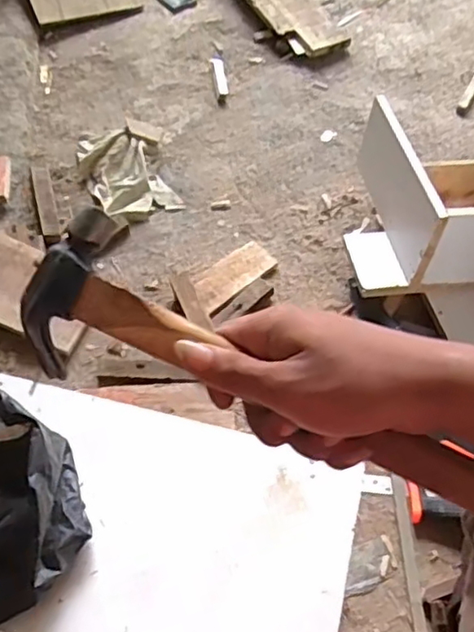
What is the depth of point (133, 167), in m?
1.124
